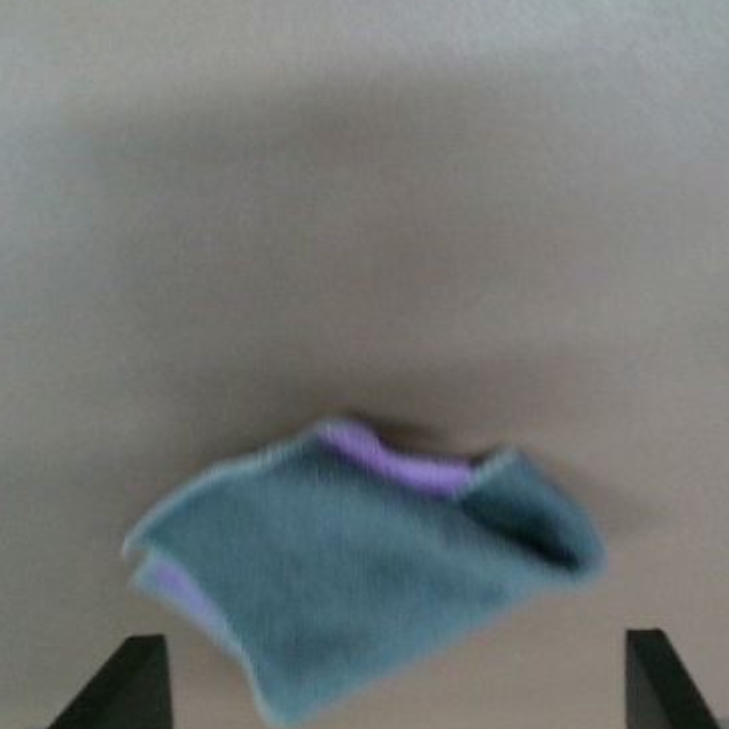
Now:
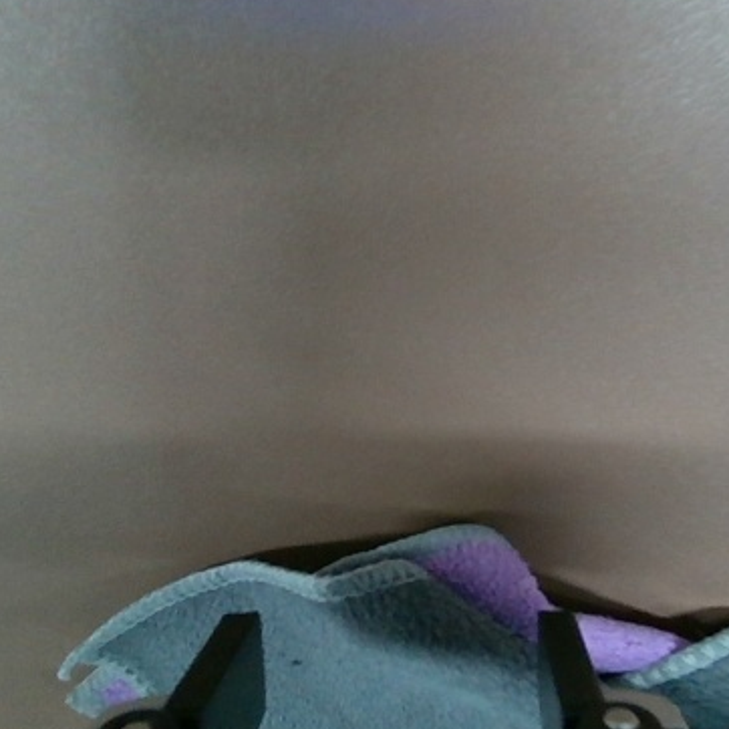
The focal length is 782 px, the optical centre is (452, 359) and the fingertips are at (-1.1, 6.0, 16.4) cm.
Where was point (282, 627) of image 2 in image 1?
[247, 500]
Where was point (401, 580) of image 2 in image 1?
[308, 451]
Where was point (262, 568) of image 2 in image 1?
[229, 465]
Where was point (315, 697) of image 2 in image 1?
[275, 548]
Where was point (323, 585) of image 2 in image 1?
[265, 462]
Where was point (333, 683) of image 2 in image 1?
[285, 529]
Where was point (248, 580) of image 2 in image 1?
[221, 476]
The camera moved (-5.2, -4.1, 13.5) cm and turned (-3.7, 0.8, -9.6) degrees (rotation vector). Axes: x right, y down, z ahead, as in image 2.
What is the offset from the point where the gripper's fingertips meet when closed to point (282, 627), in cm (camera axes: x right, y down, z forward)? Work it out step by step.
In image 1: (247, 500)
Lens distortion: small
Corrected for the turn = (247, 500) rotated by (3.7, -0.8, 9.6) degrees = (221, 412)
Shift in y = 412 - 627 = -215 px
Pixels from centre = 412 - 359 = 53 px
Depth = (focal length * move down - pixels from centre * move ahead) / shift = (782 * (-4.1) - 53 * 13.5) / (-215) = (-3206.2 - 715.5) / (-215) = -3921.7 / (-215) = 18.2 cm
Right of the camera = (x - centre x) * depth / focal length = (282 - 452) * 18.2 / 782 = -4.0 cm
Down from the camera = (y - centre y) * depth / focal length = (627 - 359) * 18.2 / 782 = 6.2 cm
From the fingertips = (right, down, depth) - fingertips = (-4.0, 6.2, 18.2) - (-1.1, 6.0, 16.4) = (-2.9, 0.2, 1.8) cm
Is that point where the fingertips would close? no
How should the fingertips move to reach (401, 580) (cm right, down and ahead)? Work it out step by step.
In image 1: (308, 451)
Lens distortion: small
Corrected for the turn = (308, 451) rotated by (3.7, -0.8, 9.6) degrees = (288, 374)
Shift in y = 374 - 580 = -206 px
Pixels from centre = 374 - 359 = 15 px
Depth = (focal length * move down - pixels from centre * move ahead) / shift = (782 * (-4.1) - 15 * 13.5) / (-206) = (-3206.2 - 202.5) / (-206) = -3408.7 / (-206) = 16.5 cm
Right of the camera = (x - centre x) * depth / focal length = (401 - 452) * 16.5 / 782 = -1.1 cm
Down from the camera = (y - centre y) * depth / focal length = (580 - 359) * 16.5 / 782 = 4.7 cm
From the fingertips = (right, down, depth) - fingertips = (-1.1, 4.7, 16.5) - (-1.1, 6.0, 16.4) = (0.0, -1.3, 0.1) cm
Is that point where the fingertips would close? maybe
